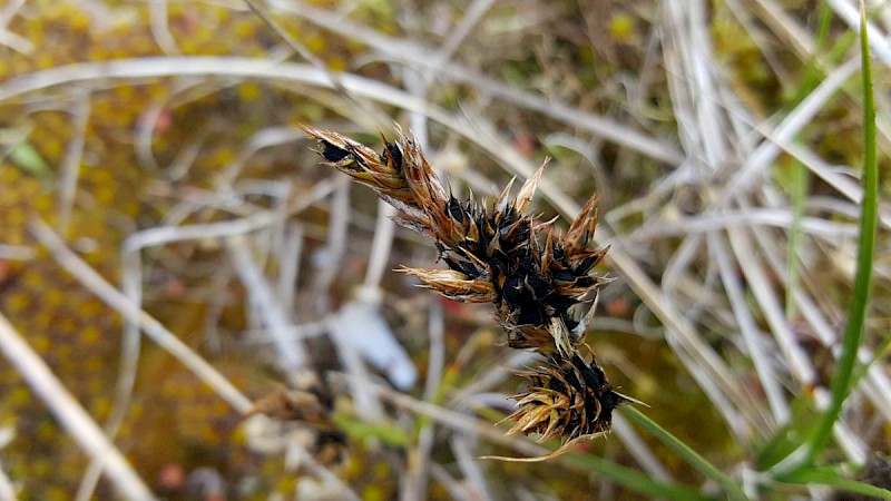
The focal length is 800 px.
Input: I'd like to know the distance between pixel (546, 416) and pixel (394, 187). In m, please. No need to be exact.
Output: 0.02 m
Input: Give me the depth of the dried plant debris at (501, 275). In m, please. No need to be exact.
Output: 0.06 m
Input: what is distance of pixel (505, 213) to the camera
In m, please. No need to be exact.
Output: 0.06 m
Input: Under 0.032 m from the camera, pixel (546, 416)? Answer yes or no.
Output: No
